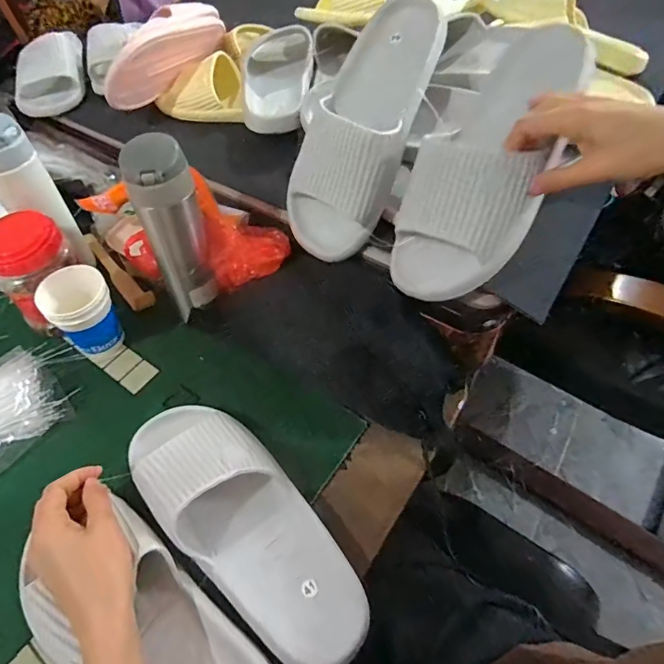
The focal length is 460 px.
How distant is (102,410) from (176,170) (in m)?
0.281

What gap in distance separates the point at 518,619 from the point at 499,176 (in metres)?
0.448

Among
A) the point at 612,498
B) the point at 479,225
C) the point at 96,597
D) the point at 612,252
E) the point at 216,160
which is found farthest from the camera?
the point at 612,498

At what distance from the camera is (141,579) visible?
383 millimetres

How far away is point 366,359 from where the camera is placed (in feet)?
1.660

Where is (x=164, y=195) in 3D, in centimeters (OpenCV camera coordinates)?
(-16.8, -13.8, 44.4)

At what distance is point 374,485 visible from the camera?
469 millimetres

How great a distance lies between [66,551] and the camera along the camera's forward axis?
1.125 ft

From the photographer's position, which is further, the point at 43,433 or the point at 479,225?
the point at 43,433

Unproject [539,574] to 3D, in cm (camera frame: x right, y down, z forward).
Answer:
(27.2, 31.8, 66.3)

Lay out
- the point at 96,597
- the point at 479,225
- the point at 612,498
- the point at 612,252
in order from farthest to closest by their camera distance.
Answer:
the point at 612,498 → the point at 612,252 → the point at 479,225 → the point at 96,597

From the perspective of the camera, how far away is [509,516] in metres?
1.144

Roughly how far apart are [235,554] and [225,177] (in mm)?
517

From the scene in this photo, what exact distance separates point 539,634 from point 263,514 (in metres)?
0.313

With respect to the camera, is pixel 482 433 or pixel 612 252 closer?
pixel 612 252

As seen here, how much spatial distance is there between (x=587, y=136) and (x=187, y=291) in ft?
1.395

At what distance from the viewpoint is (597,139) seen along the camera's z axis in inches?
13.98

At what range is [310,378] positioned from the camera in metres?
0.520

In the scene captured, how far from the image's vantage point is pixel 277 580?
0.400 m

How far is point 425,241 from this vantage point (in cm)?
45.1

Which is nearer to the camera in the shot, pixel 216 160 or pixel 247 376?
pixel 247 376

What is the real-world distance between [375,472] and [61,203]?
515 millimetres

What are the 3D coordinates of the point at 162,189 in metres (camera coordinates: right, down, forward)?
(-0.168, -0.141, 0.436)
